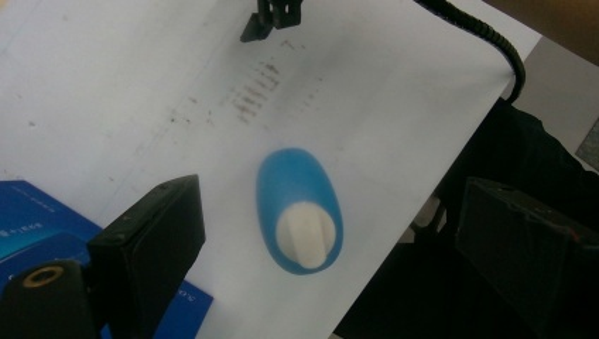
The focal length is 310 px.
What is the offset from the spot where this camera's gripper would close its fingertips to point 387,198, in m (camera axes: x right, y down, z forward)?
(0.095, 0.027, 0.253)

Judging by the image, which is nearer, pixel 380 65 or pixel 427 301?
pixel 380 65

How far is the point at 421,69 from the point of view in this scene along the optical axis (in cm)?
36.2

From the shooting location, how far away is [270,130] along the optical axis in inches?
13.83

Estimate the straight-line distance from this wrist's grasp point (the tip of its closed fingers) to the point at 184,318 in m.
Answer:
0.250

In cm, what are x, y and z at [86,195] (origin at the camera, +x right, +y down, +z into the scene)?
(-23.7, 2.8, 33.8)

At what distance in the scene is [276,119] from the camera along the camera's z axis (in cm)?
35.1

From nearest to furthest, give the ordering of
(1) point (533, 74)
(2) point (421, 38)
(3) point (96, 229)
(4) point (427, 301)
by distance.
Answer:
(3) point (96, 229), (2) point (421, 38), (4) point (427, 301), (1) point (533, 74)

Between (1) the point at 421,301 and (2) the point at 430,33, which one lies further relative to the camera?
(1) the point at 421,301

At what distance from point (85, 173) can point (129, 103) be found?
0.298 feet

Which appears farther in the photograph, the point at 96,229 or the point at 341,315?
the point at 341,315

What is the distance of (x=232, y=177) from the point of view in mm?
350

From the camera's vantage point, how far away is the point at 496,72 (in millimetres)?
369

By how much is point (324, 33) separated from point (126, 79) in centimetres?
22.7

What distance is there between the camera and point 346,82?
1.166 ft

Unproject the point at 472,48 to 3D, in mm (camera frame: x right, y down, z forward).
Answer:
(207, -145, 365)

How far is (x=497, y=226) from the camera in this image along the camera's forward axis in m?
0.080

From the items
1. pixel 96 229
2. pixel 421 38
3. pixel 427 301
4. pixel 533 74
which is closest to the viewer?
pixel 96 229

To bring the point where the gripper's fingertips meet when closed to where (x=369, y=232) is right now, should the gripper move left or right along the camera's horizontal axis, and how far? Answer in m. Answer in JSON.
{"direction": "right", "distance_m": 0.073}

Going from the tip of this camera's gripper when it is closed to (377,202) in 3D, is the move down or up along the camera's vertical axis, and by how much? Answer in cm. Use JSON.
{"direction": "down", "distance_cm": 3.2}

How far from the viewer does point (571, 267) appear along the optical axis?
0.061 metres

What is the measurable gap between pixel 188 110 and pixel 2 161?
0.680 feet

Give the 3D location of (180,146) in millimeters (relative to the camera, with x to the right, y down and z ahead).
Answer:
(-134, -27, 344)

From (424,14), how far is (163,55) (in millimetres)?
304

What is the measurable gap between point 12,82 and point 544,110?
1.307m

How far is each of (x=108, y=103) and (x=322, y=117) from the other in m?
0.239

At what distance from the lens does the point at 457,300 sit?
0.414 metres
